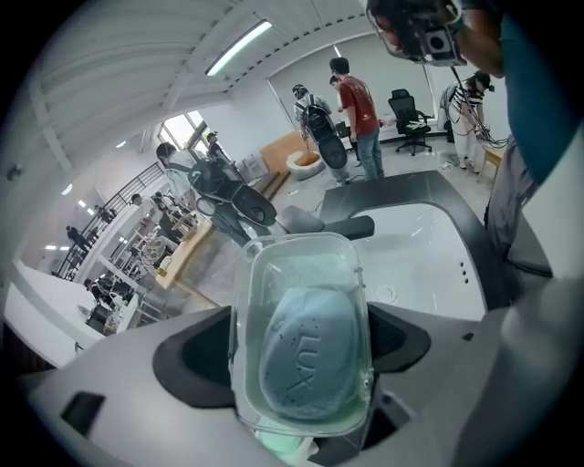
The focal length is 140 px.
Q1. Am I right that pixel column 182, row 140 is closer to the camera than pixel column 286, row 187, or not? Return JSON.
A1. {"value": false}

Q2. What depth does the camera see pixel column 315, row 152 at (metres)? Return JSON.
A2. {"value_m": 2.91}

Q3. What's the distance between pixel column 225, row 275 and pixel column 286, row 187 (metres)? Return JSON.
A3. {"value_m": 2.20}

